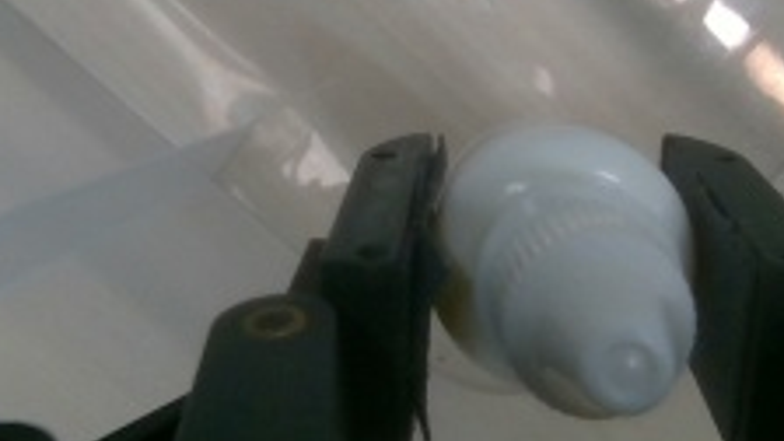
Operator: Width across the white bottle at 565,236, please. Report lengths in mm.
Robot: My estimate is 25 mm.
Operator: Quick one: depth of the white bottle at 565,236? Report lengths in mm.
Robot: Around 75 mm.
